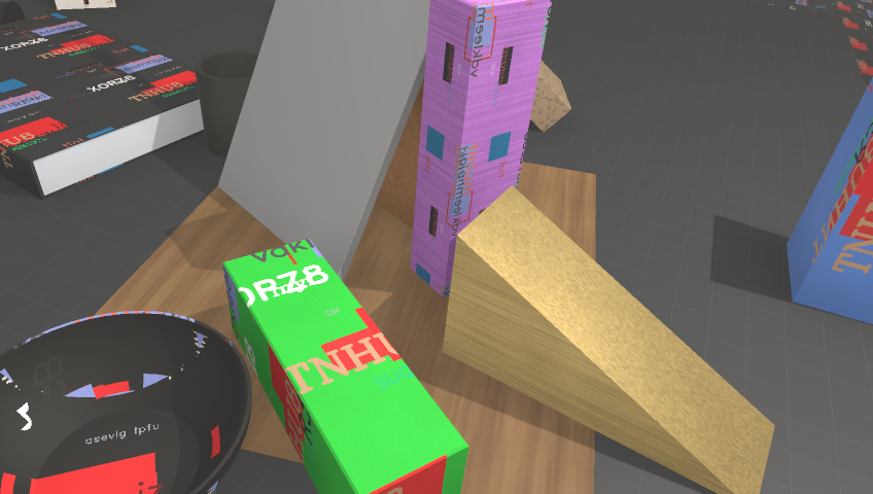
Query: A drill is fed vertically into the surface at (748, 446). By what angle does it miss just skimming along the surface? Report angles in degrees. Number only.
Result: 64
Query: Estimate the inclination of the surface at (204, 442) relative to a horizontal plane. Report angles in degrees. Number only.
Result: 41
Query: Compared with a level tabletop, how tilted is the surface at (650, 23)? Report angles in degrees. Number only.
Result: 0
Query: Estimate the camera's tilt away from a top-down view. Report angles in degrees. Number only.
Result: 53
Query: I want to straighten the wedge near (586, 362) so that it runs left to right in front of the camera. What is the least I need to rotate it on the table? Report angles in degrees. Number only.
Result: 32
